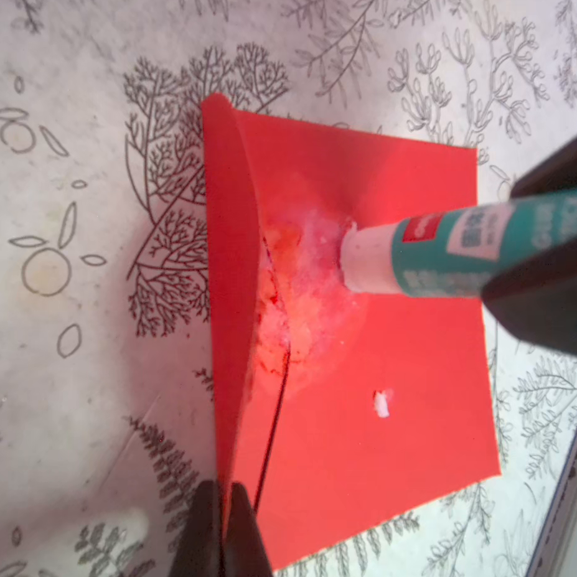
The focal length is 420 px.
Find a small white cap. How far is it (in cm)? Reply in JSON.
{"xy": [365, 257], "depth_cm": 10.6}
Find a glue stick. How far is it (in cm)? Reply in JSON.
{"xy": [436, 254], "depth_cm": 8.9}
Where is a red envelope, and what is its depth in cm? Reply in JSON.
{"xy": [315, 348], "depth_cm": 10.9}
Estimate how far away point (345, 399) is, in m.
0.114
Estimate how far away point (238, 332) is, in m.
0.094
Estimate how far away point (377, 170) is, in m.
0.126
